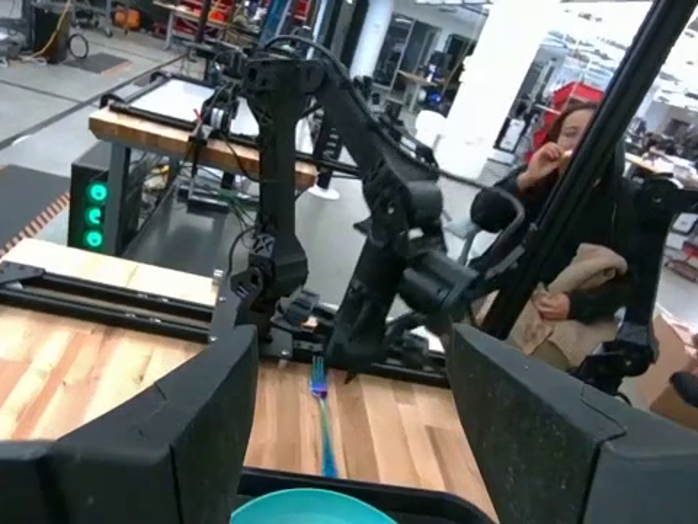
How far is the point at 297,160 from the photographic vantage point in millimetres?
1748

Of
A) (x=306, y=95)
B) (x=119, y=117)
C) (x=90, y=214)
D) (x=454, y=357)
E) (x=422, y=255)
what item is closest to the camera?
(x=454, y=357)

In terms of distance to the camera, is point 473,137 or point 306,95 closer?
point 306,95

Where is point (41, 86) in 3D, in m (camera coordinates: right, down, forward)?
(-3.019, -1.722, 4.393)

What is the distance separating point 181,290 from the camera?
77.1 centimetres

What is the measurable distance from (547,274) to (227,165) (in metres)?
1.237

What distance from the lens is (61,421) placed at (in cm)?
50.3

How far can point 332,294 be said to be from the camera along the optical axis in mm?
2640

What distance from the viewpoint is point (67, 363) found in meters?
0.576

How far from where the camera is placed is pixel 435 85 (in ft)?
16.935

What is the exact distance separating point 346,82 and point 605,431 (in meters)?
0.541

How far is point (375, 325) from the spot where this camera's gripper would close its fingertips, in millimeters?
449

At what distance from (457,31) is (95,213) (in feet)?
14.124

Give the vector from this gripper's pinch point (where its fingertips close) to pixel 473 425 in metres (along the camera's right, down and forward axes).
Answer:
(0.022, 0.012, -0.016)

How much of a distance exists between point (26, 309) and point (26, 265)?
87 mm

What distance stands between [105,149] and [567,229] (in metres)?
2.259

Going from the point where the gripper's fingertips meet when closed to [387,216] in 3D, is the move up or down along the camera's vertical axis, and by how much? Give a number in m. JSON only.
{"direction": "up", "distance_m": 0.070}

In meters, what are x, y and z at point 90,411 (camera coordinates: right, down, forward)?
(-0.303, 0.175, 0.527)

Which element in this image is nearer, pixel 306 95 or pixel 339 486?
pixel 339 486

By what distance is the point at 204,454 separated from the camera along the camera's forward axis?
0.216 ft

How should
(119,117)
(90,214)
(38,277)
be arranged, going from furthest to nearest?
1. (90,214)
2. (119,117)
3. (38,277)

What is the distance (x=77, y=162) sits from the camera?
2.025 meters

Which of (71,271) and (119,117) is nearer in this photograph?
(71,271)

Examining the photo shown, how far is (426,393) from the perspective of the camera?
765mm

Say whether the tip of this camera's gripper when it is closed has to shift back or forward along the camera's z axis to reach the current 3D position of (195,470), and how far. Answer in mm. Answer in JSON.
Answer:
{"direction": "back", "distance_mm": 47}

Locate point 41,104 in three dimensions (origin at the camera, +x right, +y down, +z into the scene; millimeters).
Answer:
(-2724, -1400, 3965)

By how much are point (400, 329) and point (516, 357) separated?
0.478m
